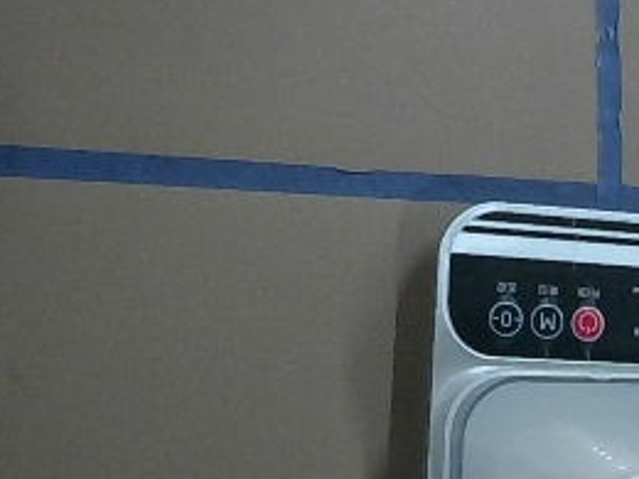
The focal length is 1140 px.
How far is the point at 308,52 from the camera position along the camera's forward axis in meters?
0.393

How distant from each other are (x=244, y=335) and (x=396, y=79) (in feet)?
0.335

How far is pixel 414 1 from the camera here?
1.313 feet

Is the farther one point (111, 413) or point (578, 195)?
point (578, 195)

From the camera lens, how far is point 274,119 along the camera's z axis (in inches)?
15.33

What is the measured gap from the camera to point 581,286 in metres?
0.381

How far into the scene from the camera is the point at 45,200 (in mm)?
376

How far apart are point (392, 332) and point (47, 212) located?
0.118m

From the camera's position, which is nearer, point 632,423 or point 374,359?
point 632,423

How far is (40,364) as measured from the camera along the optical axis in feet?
1.221

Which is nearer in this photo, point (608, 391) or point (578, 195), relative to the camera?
point (608, 391)

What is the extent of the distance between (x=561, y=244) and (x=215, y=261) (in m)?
0.116

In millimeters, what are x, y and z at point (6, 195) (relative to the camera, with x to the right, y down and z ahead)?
(-98, -14, 374)

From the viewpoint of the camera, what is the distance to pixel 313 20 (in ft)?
1.292

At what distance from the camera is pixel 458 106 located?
40.0 centimetres

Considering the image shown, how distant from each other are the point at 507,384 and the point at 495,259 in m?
0.043

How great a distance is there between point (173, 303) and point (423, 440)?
0.314 feet

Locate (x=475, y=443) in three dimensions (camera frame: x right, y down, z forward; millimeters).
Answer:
(49, 64, 358)

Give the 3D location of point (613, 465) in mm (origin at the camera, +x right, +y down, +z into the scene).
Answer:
(94, 73, 363)

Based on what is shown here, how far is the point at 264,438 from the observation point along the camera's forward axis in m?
0.381

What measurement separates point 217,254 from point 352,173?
53mm
